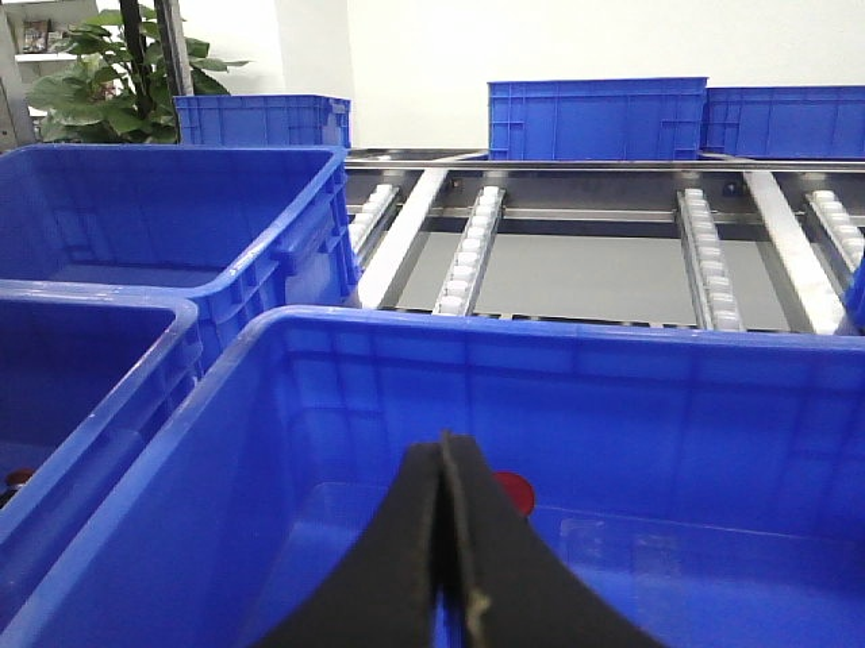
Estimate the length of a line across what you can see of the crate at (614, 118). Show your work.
True span: about 37.6 cm
Edge pixels: (489, 119), (700, 119)
Apparent span = 700 - 489 = 211 px
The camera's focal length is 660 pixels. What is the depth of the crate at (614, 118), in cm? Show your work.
Distance from the camera = focal length * true span / apparent span = 660 * 37.6 / 211 = 117.6 cm
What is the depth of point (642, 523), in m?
0.461
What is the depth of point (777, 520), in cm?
43.8
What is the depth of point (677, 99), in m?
1.175
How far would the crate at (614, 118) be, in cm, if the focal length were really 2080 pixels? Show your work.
Distance from the camera = focal length * true span / apparent span = 2080 * 37.6 / 211 = 370.7 cm
